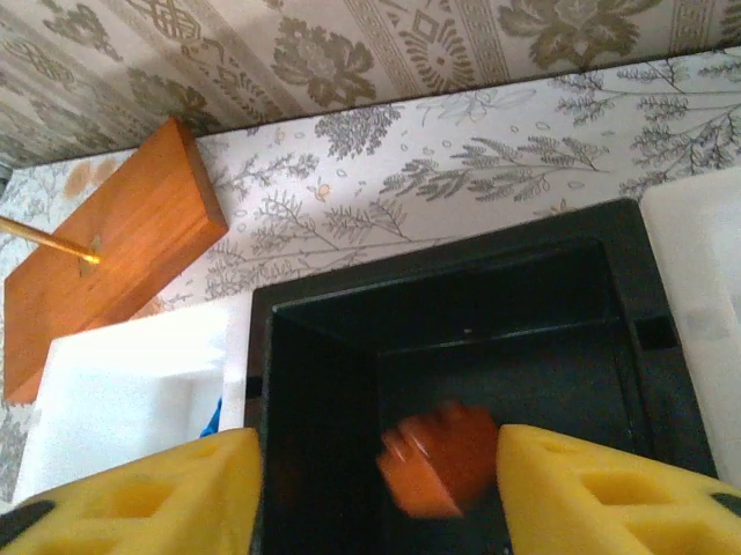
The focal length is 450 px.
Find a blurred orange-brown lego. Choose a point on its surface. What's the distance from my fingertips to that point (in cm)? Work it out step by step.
Where the fingertips would meet: pixel (379, 449), depth ≈ 9.3 cm
Blurred orange-brown lego: pixel (440, 457), depth ≈ 13.7 cm
Ahead = object depth - fingertip depth = 13.7 - 9.3 = 4.4 cm
Right of the fingertips ≈ 1.9 cm
Down from the fingertips ≈ 1.9 cm
Distance = √(ahead² + right² + down²) = √(4.4² + 1.9² + 1.9²) = 5.2 cm
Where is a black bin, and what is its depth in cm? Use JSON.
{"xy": [440, 260], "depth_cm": 12.8}
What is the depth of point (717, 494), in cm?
6.3
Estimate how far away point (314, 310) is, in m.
0.15
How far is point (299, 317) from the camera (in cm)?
15.5
